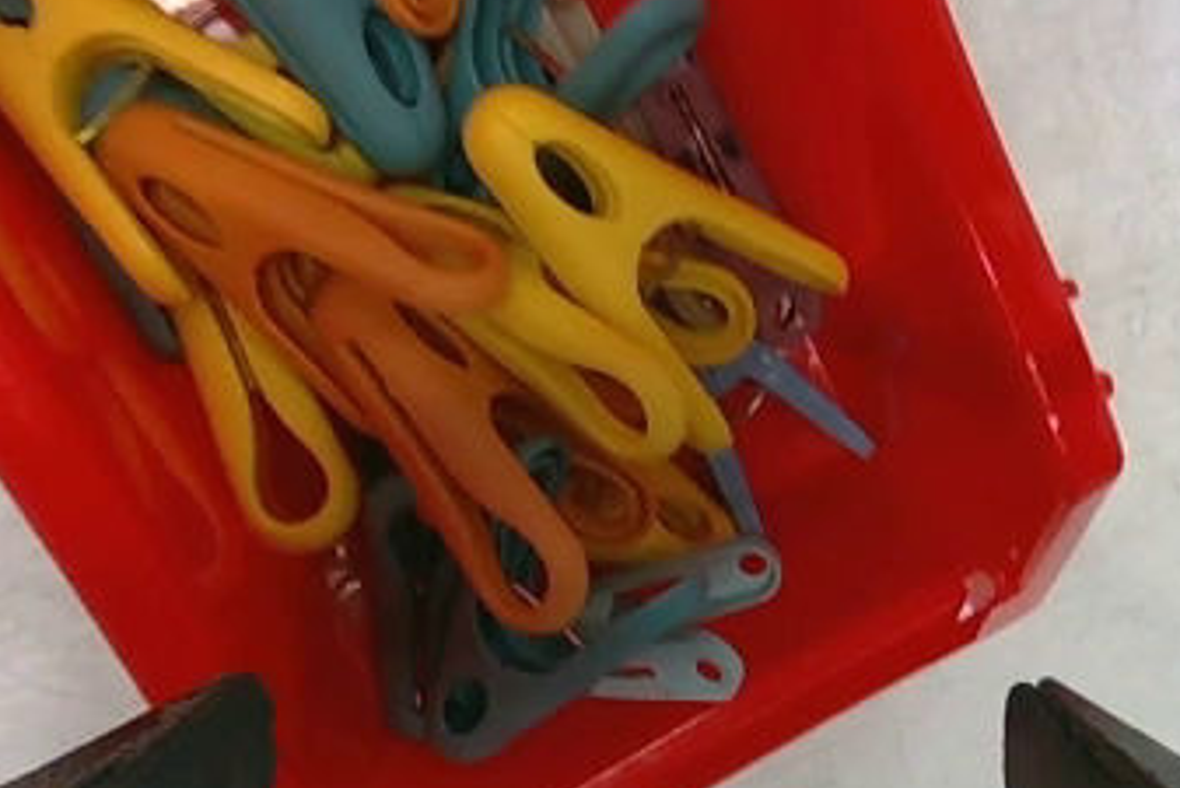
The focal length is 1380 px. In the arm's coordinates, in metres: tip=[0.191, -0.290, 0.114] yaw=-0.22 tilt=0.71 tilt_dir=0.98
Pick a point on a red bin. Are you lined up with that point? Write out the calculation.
Red bin: pixel (996, 323)
Where the gripper would land if lowered straight down: (568, 605)
Error right in the image ≈ 0.052 m
Error up in the image ≈ 0.039 m
Image right, in the arm's axes = (cos(yaw), sin(yaw)) = (cos(-0.22), sin(-0.22)) = (0.976, -0.218)
Image up, in the arm's axes = (-sin(yaw), cos(yaw)) = (0.218, 0.976)
Move = error right * image right + error up * image up = 0.052 * (0.976, -0.218) + 0.039 * (0.218, 0.976) = (0.059, 0.027) m
New position = tip + move = (0.191, -0.290) + (0.059, 0.027) = (0.250, -0.263) m
Length of the move = sqrt(0.059^2 + 0.027^2) = 0.065 m
Lined up (within 0.02 m)? 0.065 >= 0.02, so no
